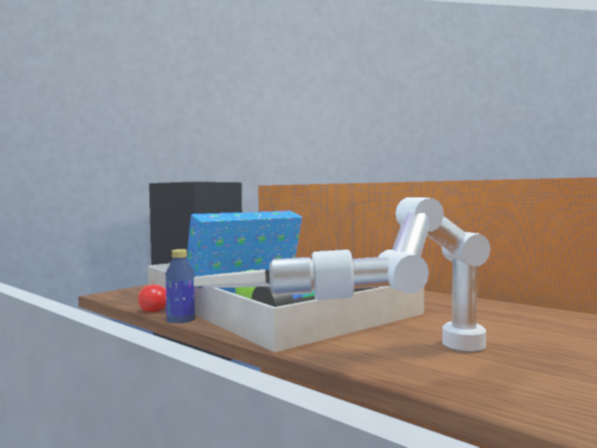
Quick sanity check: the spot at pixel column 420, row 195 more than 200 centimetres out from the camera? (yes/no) No.
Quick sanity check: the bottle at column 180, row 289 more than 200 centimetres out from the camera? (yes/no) No.
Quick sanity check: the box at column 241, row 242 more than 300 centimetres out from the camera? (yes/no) No.
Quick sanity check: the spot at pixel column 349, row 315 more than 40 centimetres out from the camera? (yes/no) Yes.
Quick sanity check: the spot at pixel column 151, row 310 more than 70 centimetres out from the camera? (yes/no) Yes.
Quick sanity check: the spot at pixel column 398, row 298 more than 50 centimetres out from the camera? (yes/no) Yes.
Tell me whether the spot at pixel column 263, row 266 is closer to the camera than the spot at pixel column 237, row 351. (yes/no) No.
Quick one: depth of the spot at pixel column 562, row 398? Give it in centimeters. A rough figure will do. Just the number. 60
